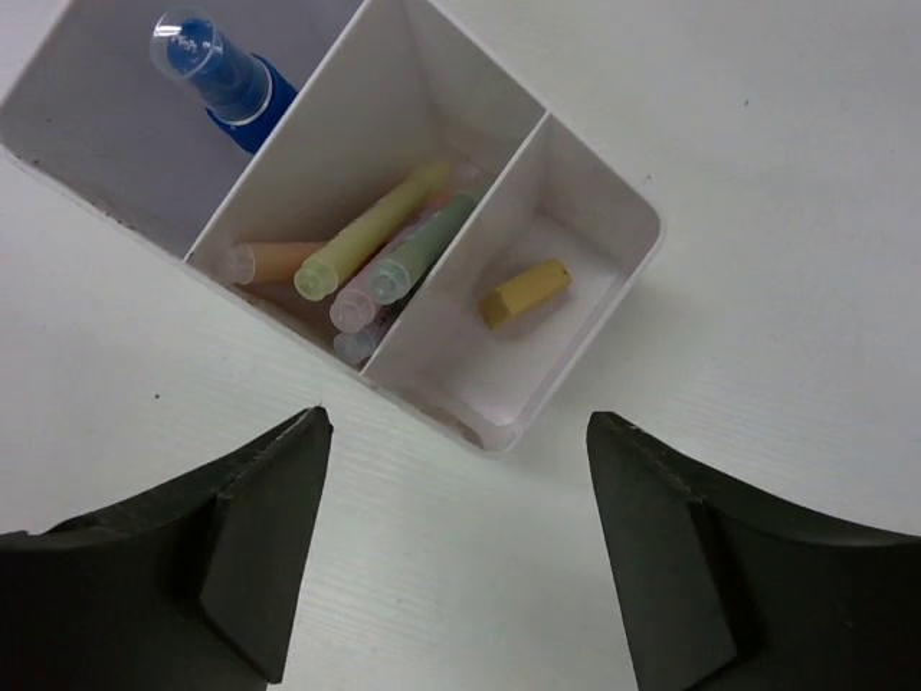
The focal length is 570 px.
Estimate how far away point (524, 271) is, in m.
0.246
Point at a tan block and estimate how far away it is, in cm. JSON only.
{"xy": [524, 292], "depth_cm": 22.3}
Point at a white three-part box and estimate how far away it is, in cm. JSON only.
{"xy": [608, 173], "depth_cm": 16.9}
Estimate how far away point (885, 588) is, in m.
0.047
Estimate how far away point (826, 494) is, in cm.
22.7
